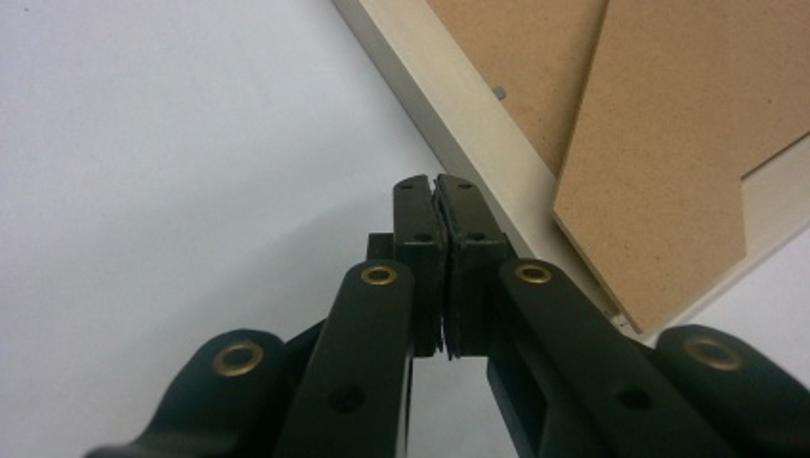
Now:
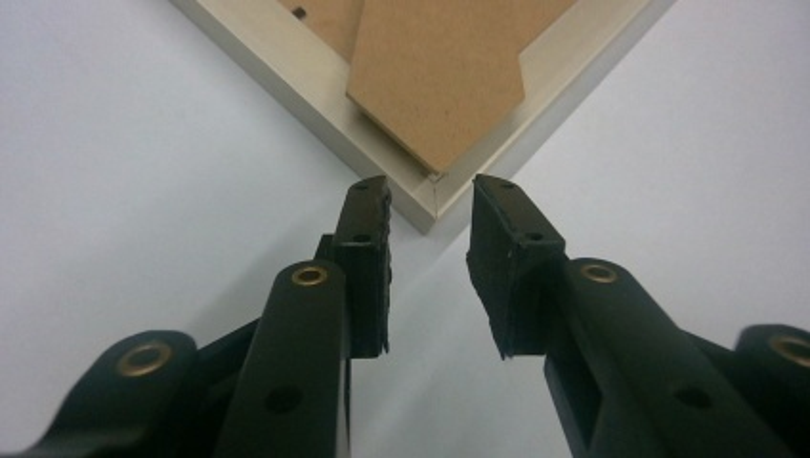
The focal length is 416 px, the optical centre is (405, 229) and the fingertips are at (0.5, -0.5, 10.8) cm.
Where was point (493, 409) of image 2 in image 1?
out of view
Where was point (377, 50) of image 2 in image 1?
[590, 165]
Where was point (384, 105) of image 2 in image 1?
[592, 235]
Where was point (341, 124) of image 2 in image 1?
[527, 234]
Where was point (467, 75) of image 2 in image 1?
[683, 215]
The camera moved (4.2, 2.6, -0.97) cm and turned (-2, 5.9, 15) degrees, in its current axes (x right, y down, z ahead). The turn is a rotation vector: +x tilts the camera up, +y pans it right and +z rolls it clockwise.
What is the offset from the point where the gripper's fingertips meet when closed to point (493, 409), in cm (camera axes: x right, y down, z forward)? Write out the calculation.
In image 1: out of view, so can't triangulate
Depth ≈ 13.6 cm
Right of the camera = (x - centre x) × depth / focal length = (493 - 405) × 13.6 / 416 = 2.9 cm
Down from the camera = (y - centre y) × depth / focal length = (409 - 229) × 13.6 / 416 = 5.9 cm
From the fingertips = (right, down, depth) - fingertips = (2.9, 5.9, 13.6) - (0.5, -0.5, 10.8) = (2.4, 6.4, 2.8) cm
Between the fingers? no
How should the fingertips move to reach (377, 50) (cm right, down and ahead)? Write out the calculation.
In image 1: (590, 165)
Lens distortion: small
With the camera's turn undone = (590, 165) rotated by (2, -5.9, -15) degrees = (519, 114)
Disparity in x = 519 - 377 = 142 px
Pixels from centre = 519 - 405 = 114 px
Depth = (focal length × move right - pixels from centre × move ahead) / disparity = (416 × 4.2 - 114 × (-0.97)) / 142 = (1747.2 - (-110.58)) / 142 = 1857.78 / 142 = 13.1 cm
Right of the camera = (x - centre x) × depth / focal length = (377 - 405) × 13.1 / 416 = -0.9 cm
Down from the camera = (y - centre y) × depth / focal length = (50 - 229) × 13.1 / 416 = -5.6 cm
From the fingertips = (right, down, depth) - fingertips = (-0.9, -5.6, 13.1) - (0.5, -0.5, 10.8) = (-1.4, -5.1, 2.3) cm
Between the fingers? no
